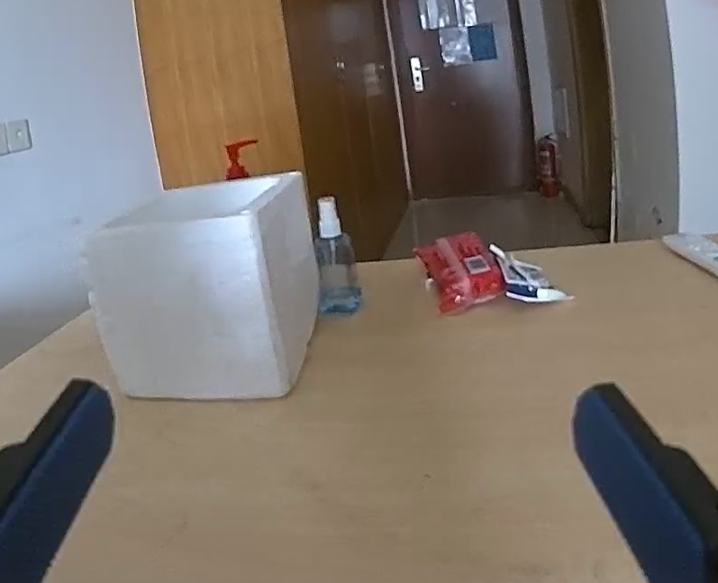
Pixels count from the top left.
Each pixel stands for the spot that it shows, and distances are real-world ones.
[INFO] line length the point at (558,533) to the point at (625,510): 21.8 cm
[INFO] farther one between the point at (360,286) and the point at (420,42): the point at (420,42)
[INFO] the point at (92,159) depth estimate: 158.4 cm
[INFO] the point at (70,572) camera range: 27.2 cm
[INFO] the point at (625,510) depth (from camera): 8.7 cm
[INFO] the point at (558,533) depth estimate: 27.3 cm
